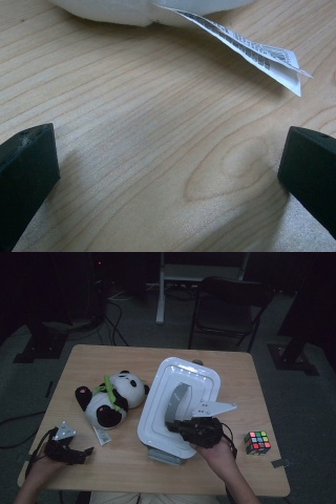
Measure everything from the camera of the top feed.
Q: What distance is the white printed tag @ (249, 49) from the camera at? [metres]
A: 0.118 meters.
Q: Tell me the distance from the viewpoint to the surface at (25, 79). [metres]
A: 0.110 meters.
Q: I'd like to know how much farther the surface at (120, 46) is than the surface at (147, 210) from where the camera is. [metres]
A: 0.034 meters.
